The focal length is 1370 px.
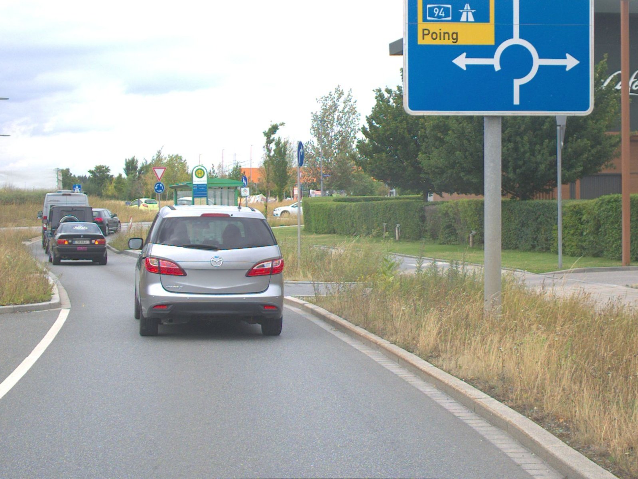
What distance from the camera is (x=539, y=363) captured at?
426 inches

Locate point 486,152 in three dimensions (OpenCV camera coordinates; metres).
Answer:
(4.62, -2.39, 37.67)

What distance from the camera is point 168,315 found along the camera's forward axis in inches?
613

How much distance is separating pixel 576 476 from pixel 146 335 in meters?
8.79

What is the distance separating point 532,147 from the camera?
37.1m

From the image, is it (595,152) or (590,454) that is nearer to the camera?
(590,454)

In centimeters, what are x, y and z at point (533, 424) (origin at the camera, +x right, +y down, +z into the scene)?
(146, 125, 930)

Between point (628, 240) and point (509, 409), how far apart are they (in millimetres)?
22189

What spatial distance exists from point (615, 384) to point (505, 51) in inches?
340

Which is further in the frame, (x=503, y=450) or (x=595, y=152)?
(x=595, y=152)

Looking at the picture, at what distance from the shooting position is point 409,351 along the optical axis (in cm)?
1437

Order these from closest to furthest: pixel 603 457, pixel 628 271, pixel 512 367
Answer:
1. pixel 603 457
2. pixel 512 367
3. pixel 628 271

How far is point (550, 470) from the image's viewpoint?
8.20 metres

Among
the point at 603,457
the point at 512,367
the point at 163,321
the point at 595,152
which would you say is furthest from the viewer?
the point at 595,152

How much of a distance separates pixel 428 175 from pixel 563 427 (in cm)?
3898

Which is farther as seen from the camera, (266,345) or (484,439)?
(266,345)

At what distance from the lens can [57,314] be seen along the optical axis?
66.3 ft

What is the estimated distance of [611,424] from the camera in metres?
8.63

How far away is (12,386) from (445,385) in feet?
12.5

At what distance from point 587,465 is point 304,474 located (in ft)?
5.46

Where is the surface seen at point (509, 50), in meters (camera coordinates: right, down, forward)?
(2.46, -2.42, 17.63)

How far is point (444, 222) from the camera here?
46225mm

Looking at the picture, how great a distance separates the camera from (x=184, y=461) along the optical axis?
8.50 meters
